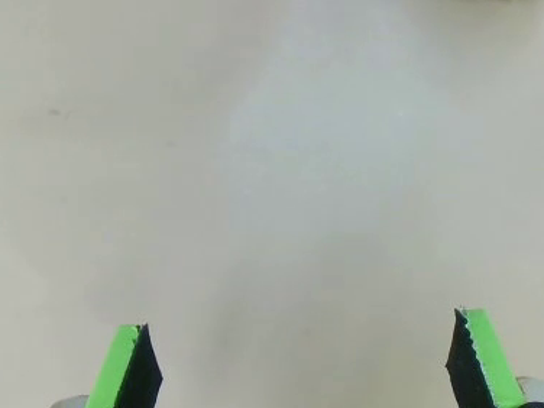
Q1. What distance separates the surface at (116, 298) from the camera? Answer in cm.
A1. roughly 34.6 cm

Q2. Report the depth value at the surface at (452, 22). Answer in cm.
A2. roughly 31.2 cm

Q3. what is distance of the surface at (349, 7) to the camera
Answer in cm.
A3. roughly 32.1 cm

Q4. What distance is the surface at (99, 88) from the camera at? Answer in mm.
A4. roughly 344 mm

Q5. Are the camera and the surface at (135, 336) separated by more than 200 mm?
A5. no

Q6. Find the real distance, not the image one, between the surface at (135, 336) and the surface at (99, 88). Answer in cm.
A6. roughly 25.2 cm

